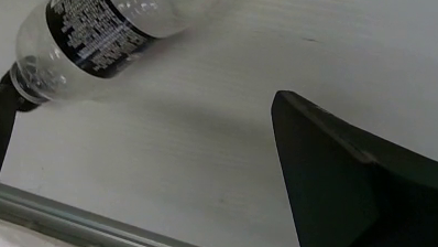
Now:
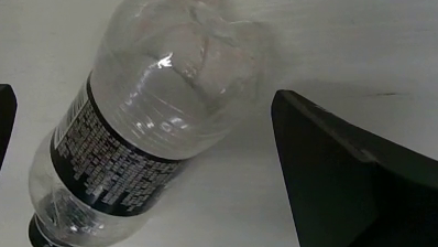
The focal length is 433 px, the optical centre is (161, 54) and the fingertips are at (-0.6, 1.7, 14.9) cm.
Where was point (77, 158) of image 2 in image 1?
[69, 14]
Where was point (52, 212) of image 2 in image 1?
[31, 62]
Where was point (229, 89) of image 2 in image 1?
out of view
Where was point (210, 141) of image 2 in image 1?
[174, 29]
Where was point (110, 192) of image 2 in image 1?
[86, 47]
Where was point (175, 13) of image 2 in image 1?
out of view
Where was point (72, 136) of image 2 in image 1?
out of view
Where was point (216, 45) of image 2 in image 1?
out of view
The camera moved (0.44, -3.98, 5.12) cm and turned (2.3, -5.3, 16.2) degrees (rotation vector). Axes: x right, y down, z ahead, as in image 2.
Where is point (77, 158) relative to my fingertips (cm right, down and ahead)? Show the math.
Same point in image 1: (69, 14)
Lens distortion: small
With the camera's turn undone = (69, 14) rotated by (-2.3, 5.3, -16.2) degrees = (105, 53)
Shift in y = 53 − 158 = -105 px
Pixels from centre = 53 − 54 = -1 px
Depth = (focal length × move down − pixels from centre × move ahead) / shift = (433 × (-3.98) − (-1) × 5.12) / (-105) = (-1723.34 − (-5.12)) / (-105) = -1718.22 / (-105) = 16.4 cm
Right of the camera = (x − centre x) × depth / focal length = (77 − 161) × 16.4 / 433 = -3.2 cm
Down from the camera = (y − centre y) × depth / focal length = (158 − 54) × 16.4 / 433 = 3.9 cm
From the fingertips = (right, down, depth) − fingertips = (-3.2, 3.9, 16.4) − (-0.6, 1.7, 14.9) = (-2.6, 2.2, 1.5) cm
If I closed now, would that point be between the fingertips? no
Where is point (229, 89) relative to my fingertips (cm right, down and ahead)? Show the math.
Same point in image 1: out of view, so can't triangulate
Estimated depth ≈ 14.8 cm
Right of the camera = (x − centre x) × depth / focal length = (229 − 161) × 14.8 / 433 = 2.3 cm
Down from the camera = (y − centre y) × depth / focal length = (89 − 54) × 14.8 / 433 = 1.2 cm
From the fingertips = (right, down, depth) − fingertips = (2.3, 1.2, 14.8) − (-0.6, 1.7, 14.9) = (2.9, -0.5, -0.1) cm
If I closed now, would that point be between the fingertips? maybe
